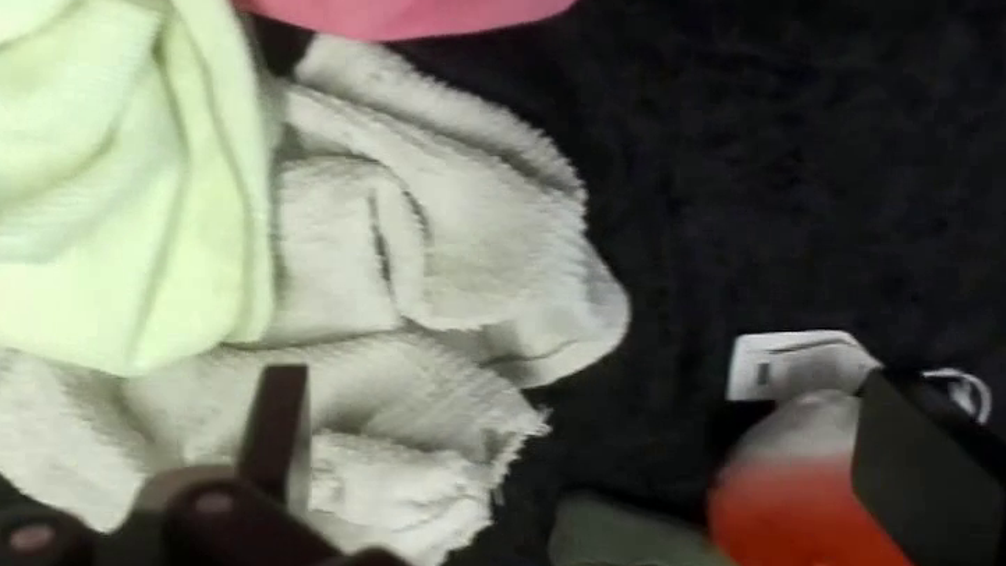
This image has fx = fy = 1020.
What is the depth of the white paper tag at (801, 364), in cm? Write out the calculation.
Real size ≈ 5.4 cm
Opposite edges: (730, 369), (876, 360)
Apparent size = √((876 − 730)² + (369 − 360)²) = 146 px
Distance from the camera = focal length × real size ÷ apparent size = 1020 × 5.4 ÷ 146 = 37.7 cm
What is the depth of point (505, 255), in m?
0.34
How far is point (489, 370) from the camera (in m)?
0.39
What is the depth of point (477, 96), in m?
0.33
